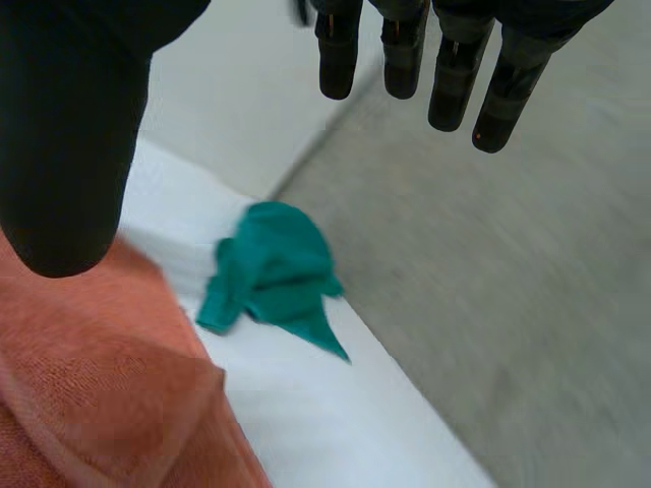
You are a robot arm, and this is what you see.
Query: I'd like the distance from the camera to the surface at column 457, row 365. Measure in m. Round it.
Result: 0.60
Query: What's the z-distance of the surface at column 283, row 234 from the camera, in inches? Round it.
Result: 22
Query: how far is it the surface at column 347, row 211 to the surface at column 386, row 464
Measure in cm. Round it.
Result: 50
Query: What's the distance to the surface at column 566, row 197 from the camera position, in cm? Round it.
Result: 58
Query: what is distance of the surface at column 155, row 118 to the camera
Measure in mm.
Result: 671
